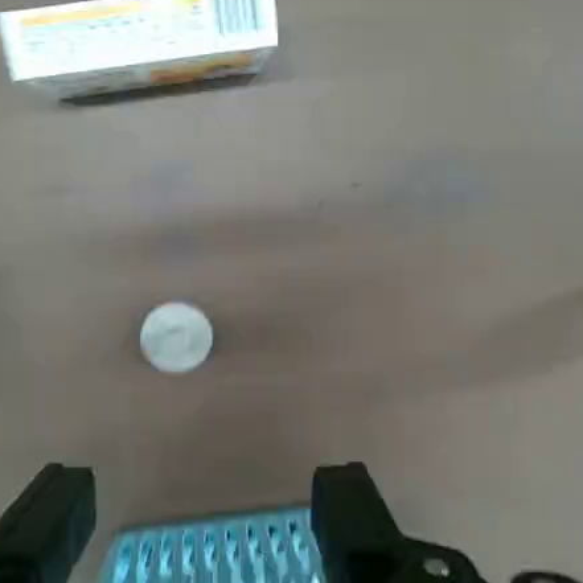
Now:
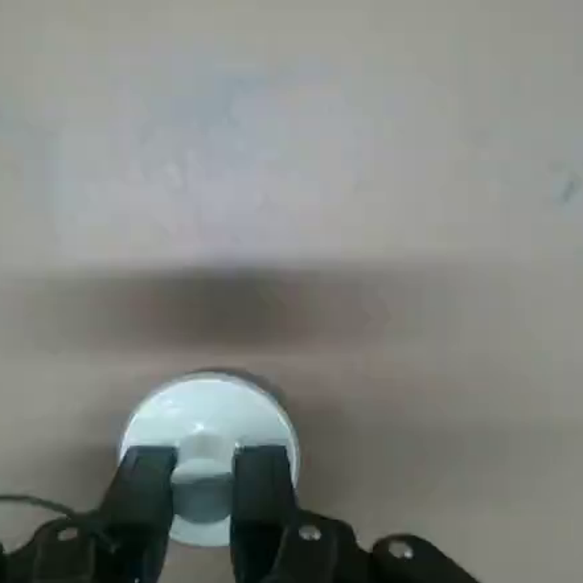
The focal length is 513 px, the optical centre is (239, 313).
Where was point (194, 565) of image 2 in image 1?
[173, 379]
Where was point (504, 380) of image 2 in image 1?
[300, 288]
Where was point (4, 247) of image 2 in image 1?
[79, 246]
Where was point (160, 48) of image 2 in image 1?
[140, 156]
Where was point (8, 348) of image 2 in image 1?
[84, 289]
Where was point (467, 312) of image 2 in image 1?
[282, 260]
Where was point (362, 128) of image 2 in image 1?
[230, 185]
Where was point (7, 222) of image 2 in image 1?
[79, 235]
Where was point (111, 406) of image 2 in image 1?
[131, 311]
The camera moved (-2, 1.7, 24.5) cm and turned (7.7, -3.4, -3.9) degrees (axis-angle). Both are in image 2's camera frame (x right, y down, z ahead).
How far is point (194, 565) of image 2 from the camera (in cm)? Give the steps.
Same point in image 1: (173, 379)
Lens distortion: small
Corrected for the turn = (173, 379) rotated by (-7.7, 3.4, 3.9) degrees = (196, 446)
Shift in y = 446 − 565 = -119 px
Pixels from centre = 446 − 313 = 133 px
Depth = (focal length × move down − pixels from centre × move ahead) / shift = (513 × 1.7 − 133 × 24.5) / (-119) = (872.1 − 3258.5) / (-119) = -2386.4 / (-119) = 20.1 cm
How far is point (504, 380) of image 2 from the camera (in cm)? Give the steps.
Same point in image 1: (300, 288)
Lens distortion: small
Corrected for the turn = (300, 288) rotated by (-7.7, 3.4, 3.9) degrees = (331, 362)
Shift in x = 331 − 504 = -173 px
Pixels from centre = 331 − 239 = 92 px
Depth = (focal length × move right − pixels from centre × move ahead) / shift = (513 × (-2) − 92 × 24.5) / (-173) = (-1026 − 2254) / (-173) = -3280 / (-173) = 19.0 cm
